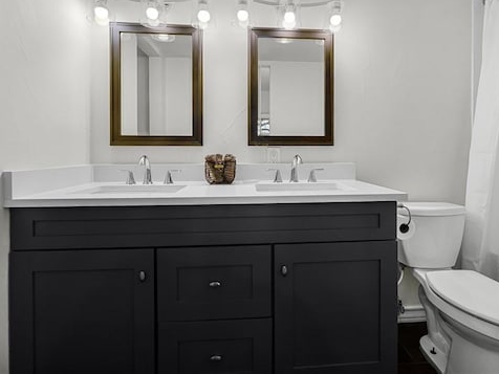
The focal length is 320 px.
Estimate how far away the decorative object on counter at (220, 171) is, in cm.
175.1
